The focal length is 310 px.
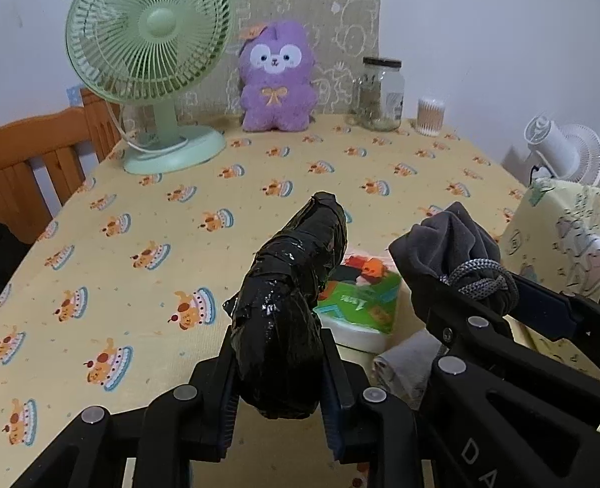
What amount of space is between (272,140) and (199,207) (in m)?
0.221

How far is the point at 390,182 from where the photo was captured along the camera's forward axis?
376mm

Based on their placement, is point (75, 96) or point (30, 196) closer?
point (75, 96)

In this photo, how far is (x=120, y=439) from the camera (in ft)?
0.189

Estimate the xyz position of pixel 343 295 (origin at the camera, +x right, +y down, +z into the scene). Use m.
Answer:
(0.028, 0.033, 0.193)

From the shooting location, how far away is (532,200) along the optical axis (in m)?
0.182

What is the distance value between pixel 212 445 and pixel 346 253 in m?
0.217

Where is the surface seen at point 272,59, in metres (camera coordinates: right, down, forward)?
(-0.042, -0.324, 0.469)

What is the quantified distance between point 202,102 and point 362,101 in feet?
1.064

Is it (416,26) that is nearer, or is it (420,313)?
(420,313)

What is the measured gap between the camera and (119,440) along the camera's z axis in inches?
2.27

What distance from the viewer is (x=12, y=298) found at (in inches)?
8.07

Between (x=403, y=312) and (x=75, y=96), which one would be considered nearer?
(x=403, y=312)

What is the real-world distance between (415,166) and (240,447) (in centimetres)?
40.8

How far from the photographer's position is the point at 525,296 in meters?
0.107

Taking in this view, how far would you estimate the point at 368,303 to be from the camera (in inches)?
7.40

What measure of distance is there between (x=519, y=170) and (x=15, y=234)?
5.019 ft

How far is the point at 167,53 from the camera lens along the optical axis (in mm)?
286

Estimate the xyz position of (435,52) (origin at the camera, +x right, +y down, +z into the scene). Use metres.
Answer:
(0.317, -0.435, 0.554)

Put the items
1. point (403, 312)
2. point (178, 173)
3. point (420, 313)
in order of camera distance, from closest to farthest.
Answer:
point (420, 313) → point (403, 312) → point (178, 173)

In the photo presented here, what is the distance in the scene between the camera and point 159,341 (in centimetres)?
19.0

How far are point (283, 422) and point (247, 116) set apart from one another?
49.9 centimetres

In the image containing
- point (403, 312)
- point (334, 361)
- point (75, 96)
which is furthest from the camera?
point (75, 96)
